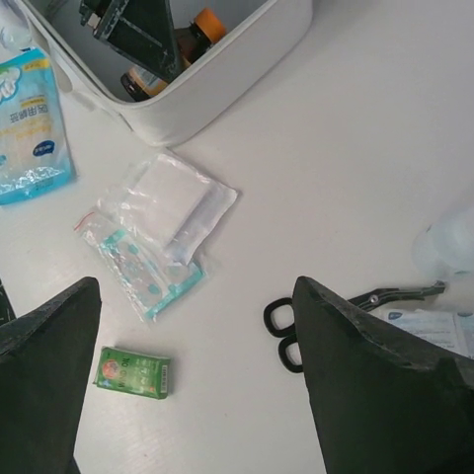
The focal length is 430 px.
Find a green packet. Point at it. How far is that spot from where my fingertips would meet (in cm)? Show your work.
Where the fingertips would meet: pixel (195, 286), depth ≈ 14.9 cm
Green packet: pixel (131, 372), depth ≈ 36.0 cm
Forward = object depth - fingertip depth = 36.0 - 14.9 = 21.1 cm
Right of the fingertips ≈ -5.7 cm
Down from the fingertips ≈ 9.8 cm
Total distance = sqrt(forward^2 + right^2 + down^2) = sqrt(21.1^2 + (-5.7)^2 + 9.8^2) = 24.0 cm
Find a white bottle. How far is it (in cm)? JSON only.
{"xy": [460, 246], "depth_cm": 27.1}
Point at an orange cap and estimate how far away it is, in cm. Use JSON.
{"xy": [207, 22], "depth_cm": 36.7}
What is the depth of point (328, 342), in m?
0.111
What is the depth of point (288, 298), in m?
0.363
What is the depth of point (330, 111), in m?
0.398
